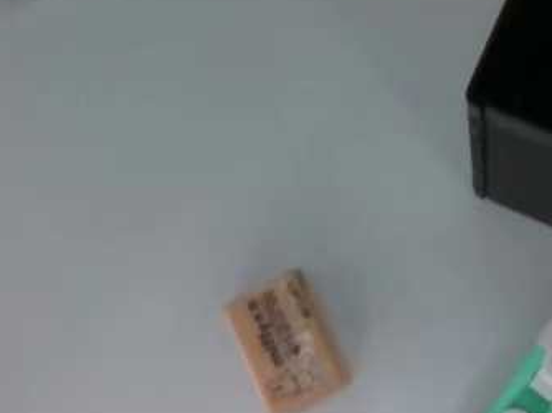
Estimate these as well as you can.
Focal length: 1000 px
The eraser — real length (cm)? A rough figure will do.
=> About 3cm
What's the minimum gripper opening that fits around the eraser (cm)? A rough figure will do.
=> About 2cm
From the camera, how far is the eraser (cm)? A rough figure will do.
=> About 25cm
